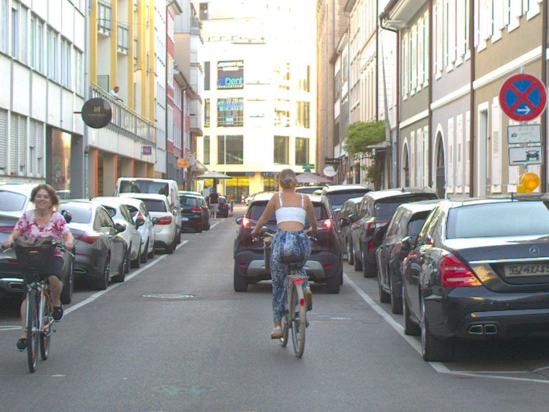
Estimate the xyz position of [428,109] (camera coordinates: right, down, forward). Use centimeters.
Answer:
(545, -340, 6034)

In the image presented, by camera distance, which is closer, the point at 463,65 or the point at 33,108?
the point at 33,108

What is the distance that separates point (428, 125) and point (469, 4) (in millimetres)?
13482

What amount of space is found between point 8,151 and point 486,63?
12.4 metres

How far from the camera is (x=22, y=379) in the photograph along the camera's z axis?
1431 centimetres

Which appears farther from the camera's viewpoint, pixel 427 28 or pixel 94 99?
pixel 427 28

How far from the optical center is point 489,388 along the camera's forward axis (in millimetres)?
13795

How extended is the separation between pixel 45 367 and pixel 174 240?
95.7 ft

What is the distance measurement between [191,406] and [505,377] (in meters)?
3.58

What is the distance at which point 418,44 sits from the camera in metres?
64.6

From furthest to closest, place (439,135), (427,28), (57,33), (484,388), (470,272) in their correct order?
1. (427,28)
2. (439,135)
3. (57,33)
4. (470,272)
5. (484,388)

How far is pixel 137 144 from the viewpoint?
74711 mm

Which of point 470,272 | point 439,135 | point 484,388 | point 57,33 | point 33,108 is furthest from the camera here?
point 439,135

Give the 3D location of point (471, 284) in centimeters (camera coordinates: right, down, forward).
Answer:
(171, 68, 1483)

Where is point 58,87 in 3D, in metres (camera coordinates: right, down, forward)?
(-6.03, -3.28, 47.81)

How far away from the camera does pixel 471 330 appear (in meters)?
15.0

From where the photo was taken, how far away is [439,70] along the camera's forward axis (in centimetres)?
5668

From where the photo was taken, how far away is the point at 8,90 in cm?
3876

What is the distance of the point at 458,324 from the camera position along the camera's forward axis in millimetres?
14772

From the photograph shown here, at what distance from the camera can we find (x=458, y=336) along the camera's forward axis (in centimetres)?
1501

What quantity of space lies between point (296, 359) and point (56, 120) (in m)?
32.3

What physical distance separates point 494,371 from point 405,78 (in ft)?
187
